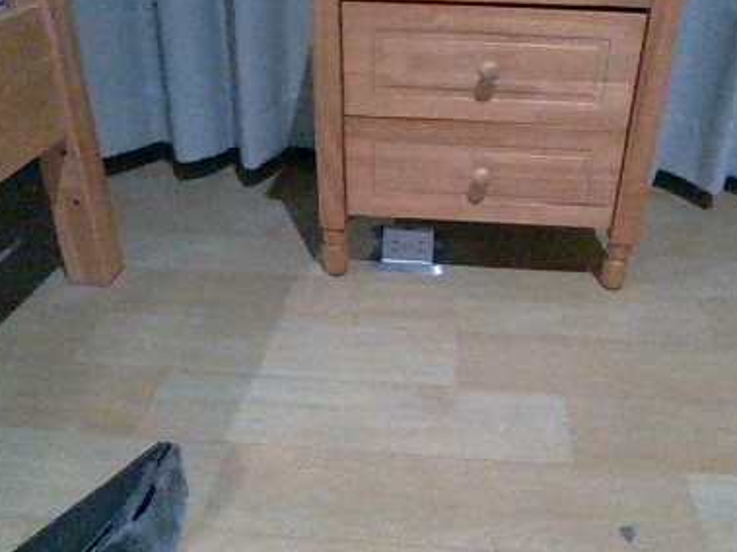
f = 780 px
- deeper object, the point at (329, 379) vs the point at (242, 12): point at (242, 12)
- shallower of the point at (732, 251) and the point at (646, 407): point at (646, 407)
- the point at (656, 304) distance from viewpoint (meters): 1.11
- the point at (162, 271) distance to camera (meters): 1.22
- distance from camera to the point at (245, 49) (meters): 1.30
- Euclidean the point at (732, 251)–the point at (242, 12) (meters): 0.89
